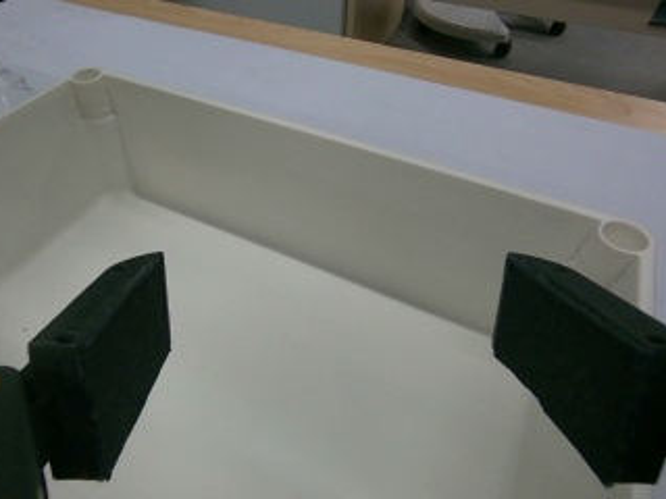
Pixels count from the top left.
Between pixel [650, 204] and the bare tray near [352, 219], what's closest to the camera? The bare tray near [352, 219] sits closer.
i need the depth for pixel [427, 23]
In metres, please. Estimated at 1.814 metres.
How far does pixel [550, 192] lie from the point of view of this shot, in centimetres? The camera is 31.6 centimetres from pixel [550, 192].
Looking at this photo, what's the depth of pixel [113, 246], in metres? 0.263 metres.
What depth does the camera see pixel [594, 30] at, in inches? The depth is 77.3 inches.
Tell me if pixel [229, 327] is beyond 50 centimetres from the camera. no
